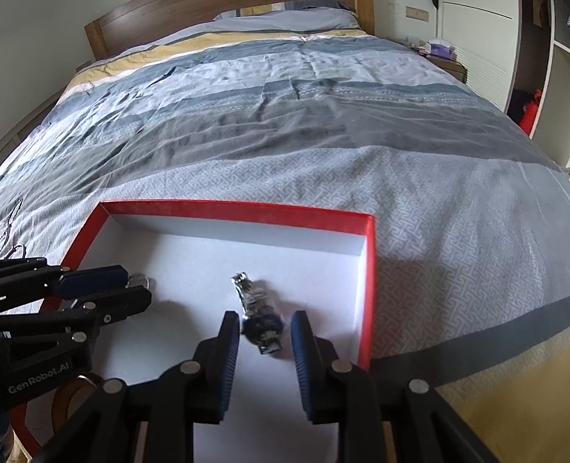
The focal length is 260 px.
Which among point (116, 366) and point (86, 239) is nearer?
point (116, 366)

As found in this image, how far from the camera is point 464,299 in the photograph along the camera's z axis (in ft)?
0.42

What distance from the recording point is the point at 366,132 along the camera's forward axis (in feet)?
0.85

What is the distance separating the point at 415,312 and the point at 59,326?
18.7 centimetres

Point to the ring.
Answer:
[140,280]

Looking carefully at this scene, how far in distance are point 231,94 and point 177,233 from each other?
0.32m

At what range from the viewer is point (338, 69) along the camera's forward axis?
1.524 feet

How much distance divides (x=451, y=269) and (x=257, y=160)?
0.18m

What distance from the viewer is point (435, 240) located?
0.16 m

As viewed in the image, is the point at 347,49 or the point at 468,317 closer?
the point at 468,317

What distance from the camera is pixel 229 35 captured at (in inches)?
36.26

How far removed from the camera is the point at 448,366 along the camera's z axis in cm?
10.4

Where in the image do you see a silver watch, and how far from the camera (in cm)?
(258, 320), 13.0 cm

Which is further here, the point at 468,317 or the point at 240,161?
the point at 240,161

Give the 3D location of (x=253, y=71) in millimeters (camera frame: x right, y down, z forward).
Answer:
(-63, -353, 488)

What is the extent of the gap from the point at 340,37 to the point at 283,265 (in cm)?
108.5

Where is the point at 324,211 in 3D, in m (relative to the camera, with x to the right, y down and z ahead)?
(0.021, -0.011, 0.137)

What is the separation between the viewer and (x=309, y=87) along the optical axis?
1.242 feet

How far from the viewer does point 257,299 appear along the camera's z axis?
0.460ft
